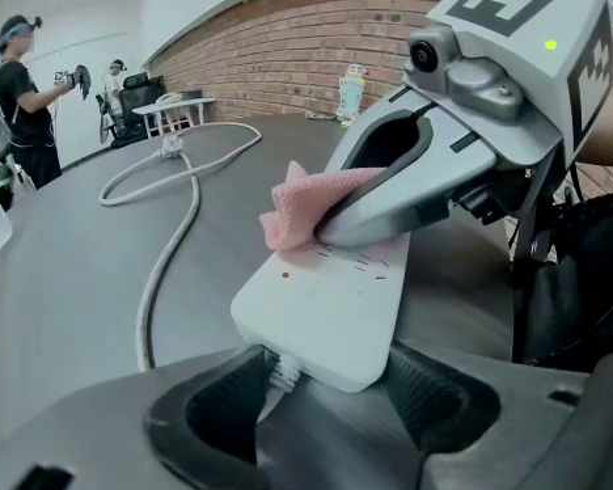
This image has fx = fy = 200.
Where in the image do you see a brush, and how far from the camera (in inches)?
I don't see the brush anywhere in the frame.
Of the surface at (313, 88) and the white power strip, which lies nearer to the camera?
The white power strip is the nearer one.
What's the distance to the surface at (329, 164) from the camera position?
Maybe 5.5 inches.
